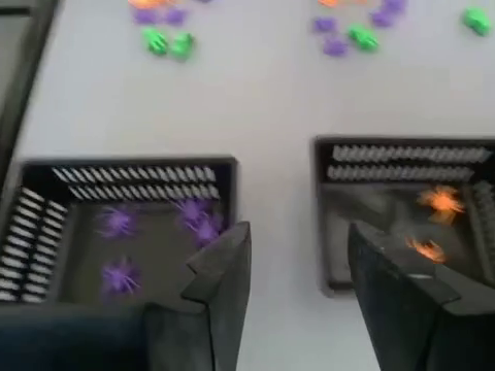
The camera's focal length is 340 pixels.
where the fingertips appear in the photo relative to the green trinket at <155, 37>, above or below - Below.
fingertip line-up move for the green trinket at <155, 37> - 13 cm to the left, then 8 cm up.
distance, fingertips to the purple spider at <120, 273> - 19 cm.
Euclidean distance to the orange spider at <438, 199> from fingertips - 21 cm.
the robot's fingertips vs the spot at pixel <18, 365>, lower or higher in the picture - Higher.
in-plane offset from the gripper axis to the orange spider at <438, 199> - 13 cm to the right, then 5 cm down.
